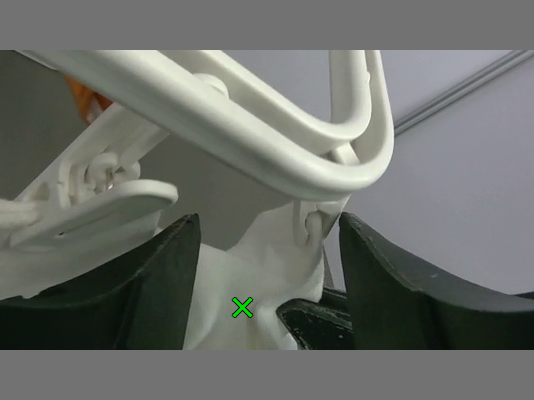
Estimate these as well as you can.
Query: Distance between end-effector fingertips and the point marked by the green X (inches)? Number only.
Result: 1.9
